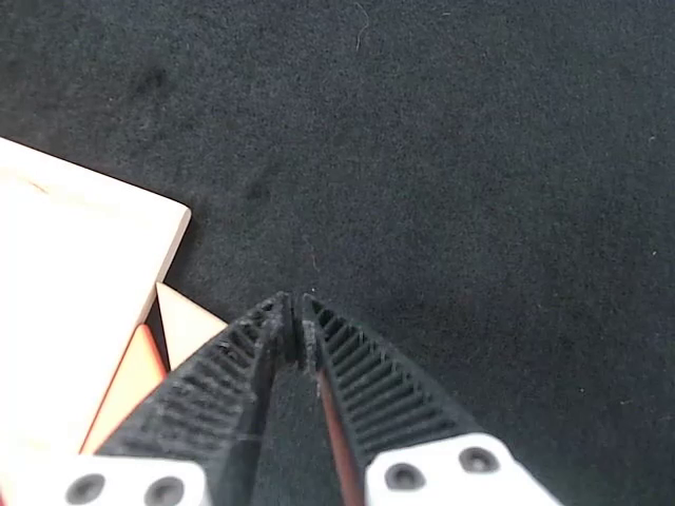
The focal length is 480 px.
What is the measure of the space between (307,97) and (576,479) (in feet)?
0.555

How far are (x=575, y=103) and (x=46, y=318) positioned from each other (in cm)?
21.3

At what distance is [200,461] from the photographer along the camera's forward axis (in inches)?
3.14

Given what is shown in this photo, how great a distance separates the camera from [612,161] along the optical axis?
193 mm

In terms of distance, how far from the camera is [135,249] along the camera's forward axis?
166 mm

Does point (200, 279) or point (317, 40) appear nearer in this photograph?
point (200, 279)

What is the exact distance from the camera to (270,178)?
0.177m

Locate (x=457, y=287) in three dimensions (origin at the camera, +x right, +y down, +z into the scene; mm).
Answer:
(46, 15, 177)

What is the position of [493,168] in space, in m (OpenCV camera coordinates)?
(0.063, -0.030, 0.187)

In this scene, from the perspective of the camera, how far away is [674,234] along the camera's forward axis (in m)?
0.190

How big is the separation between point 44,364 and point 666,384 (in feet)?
0.720

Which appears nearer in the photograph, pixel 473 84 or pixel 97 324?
pixel 97 324

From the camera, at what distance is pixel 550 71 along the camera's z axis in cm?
19.7

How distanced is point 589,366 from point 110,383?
6.60 inches

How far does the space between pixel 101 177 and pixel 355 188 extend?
91 millimetres

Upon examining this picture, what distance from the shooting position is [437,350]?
6.76 inches

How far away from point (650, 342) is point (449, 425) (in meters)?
0.135

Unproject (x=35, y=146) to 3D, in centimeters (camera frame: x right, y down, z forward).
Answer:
(-10.5, -3.5, 17.1)

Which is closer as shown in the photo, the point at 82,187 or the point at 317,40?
the point at 82,187

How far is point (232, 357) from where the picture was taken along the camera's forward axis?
10.7 centimetres

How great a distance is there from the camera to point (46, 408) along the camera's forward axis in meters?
0.155
